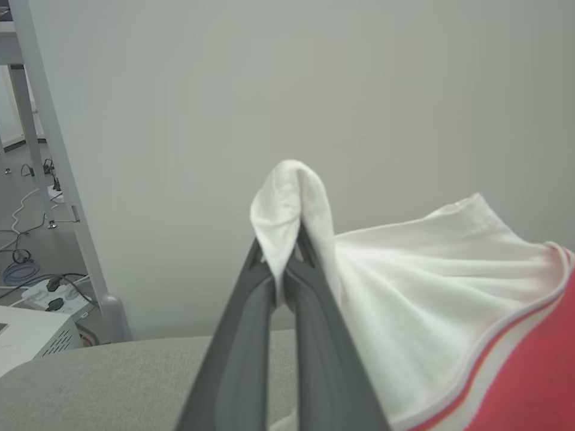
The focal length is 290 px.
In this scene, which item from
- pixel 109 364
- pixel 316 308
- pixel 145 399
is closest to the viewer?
pixel 316 308

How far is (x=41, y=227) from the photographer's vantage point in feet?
4.17

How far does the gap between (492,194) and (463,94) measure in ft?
0.67

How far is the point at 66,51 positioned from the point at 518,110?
70.1 cm

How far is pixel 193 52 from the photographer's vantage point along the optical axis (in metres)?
0.39

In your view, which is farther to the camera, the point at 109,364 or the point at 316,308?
the point at 109,364

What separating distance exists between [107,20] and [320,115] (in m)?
0.33

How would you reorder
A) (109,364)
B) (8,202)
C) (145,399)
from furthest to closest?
(8,202) > (109,364) > (145,399)

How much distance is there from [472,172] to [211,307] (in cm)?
57.0

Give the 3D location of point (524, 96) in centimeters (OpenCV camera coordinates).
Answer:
(38.2, -19.3, 47.2)

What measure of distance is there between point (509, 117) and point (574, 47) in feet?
0.44

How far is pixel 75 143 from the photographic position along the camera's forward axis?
1.412ft

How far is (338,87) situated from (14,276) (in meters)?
1.25

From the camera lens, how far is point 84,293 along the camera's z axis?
0.90 m

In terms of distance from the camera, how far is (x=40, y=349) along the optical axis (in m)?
0.56

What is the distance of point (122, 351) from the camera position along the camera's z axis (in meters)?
0.37

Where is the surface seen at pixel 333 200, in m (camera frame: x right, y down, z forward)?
(0.082, -0.028, 0.524)

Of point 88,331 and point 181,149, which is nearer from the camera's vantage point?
point 181,149

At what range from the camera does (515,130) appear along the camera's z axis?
49.8 centimetres

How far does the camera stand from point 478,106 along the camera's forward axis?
472 mm

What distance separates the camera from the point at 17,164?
1974 mm

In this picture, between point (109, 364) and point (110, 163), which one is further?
point (110, 163)

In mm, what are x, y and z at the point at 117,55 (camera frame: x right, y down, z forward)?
(-240, -227, 382)
